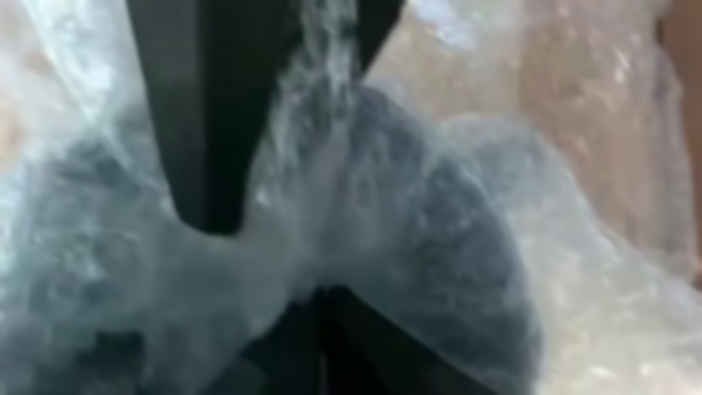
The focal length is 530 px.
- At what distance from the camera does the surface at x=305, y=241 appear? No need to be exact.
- 11 centimetres
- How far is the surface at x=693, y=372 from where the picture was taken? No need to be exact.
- 18 centimetres
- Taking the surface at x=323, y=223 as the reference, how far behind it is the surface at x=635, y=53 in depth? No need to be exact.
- 10 centimetres
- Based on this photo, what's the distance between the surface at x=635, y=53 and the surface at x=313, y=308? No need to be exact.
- 17 centimetres
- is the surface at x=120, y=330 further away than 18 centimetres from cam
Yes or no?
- no
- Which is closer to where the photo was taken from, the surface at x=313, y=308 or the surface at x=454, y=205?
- the surface at x=313, y=308
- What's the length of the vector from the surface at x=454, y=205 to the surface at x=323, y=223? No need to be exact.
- 3 centimetres
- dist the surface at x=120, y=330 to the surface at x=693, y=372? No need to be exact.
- 17 centimetres
